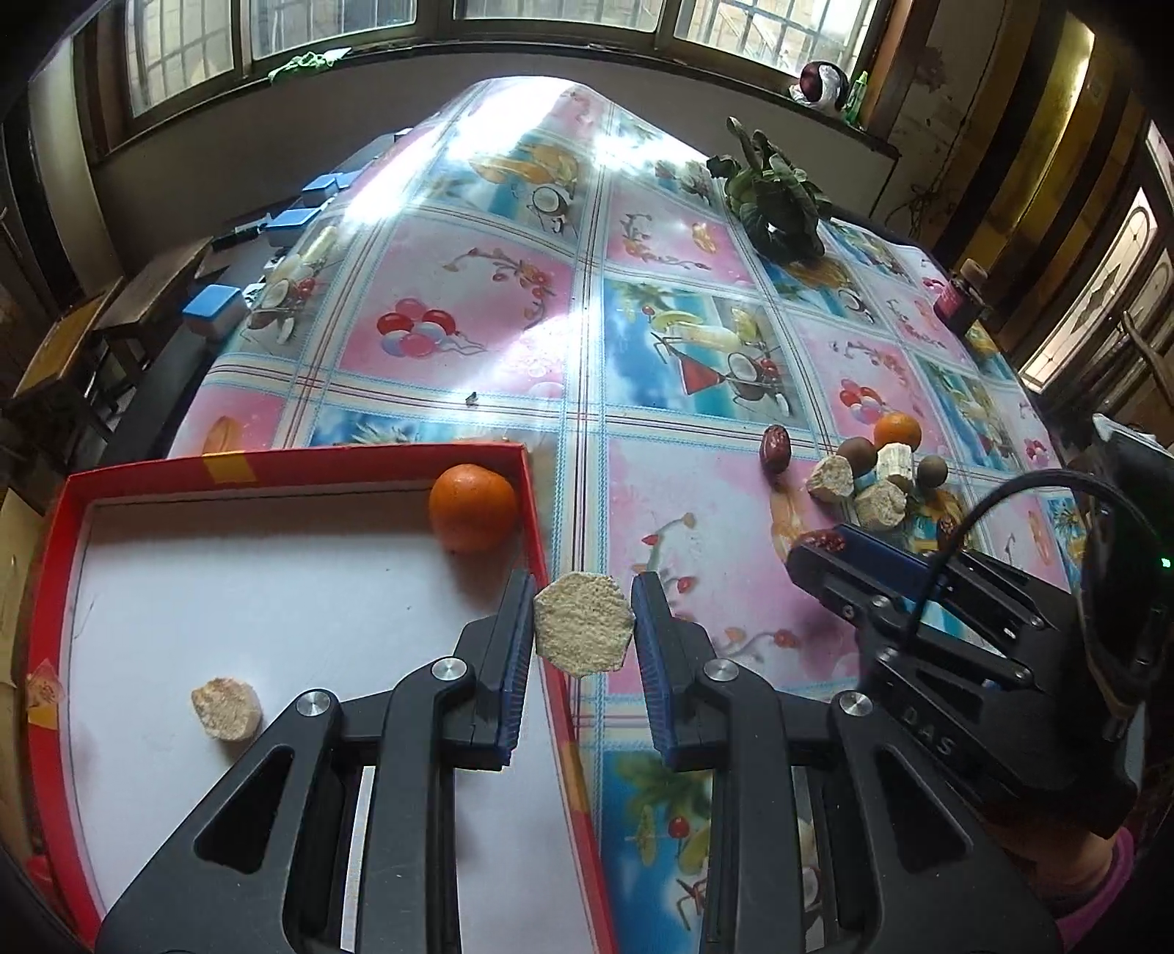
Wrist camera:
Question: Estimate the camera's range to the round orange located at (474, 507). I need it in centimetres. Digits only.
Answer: 16.2

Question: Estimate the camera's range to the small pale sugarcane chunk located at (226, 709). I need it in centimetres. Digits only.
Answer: 10.8

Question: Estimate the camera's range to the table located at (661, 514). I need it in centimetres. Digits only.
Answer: 20.8

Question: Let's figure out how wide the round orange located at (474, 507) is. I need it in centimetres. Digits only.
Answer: 3.4

